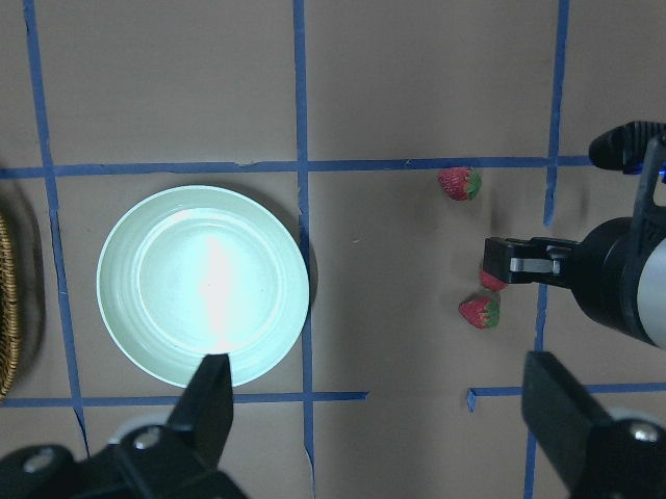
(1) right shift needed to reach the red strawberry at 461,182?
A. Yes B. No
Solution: A
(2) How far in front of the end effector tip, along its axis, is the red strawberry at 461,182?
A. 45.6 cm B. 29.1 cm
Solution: B
